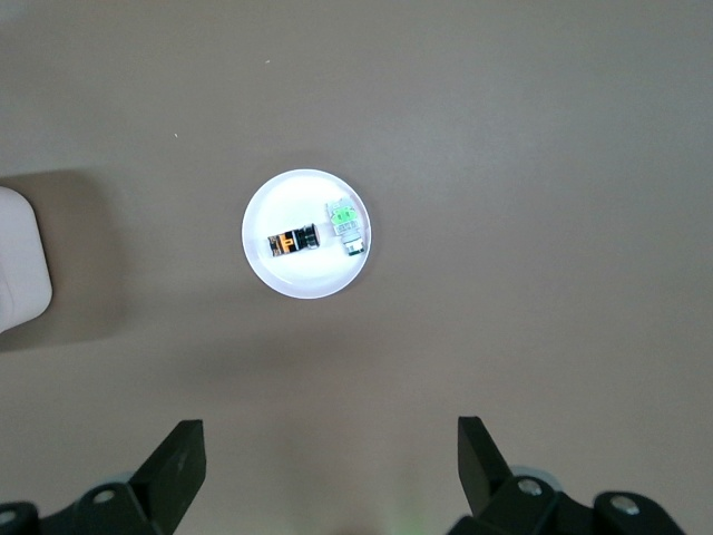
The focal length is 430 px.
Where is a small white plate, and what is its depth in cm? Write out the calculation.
Pixel: (291, 201)
Endpoints: (306, 169), (306, 298)
Size in the image = 298 − 169 = 129 px
True size ≈ 18.4 cm
Depth = focal length × true size ÷ size in the image = 430 × 18.4 ÷ 129 = 61.3 cm
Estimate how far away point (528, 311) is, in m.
0.64
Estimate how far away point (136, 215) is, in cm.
63.1
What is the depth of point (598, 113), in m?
0.60
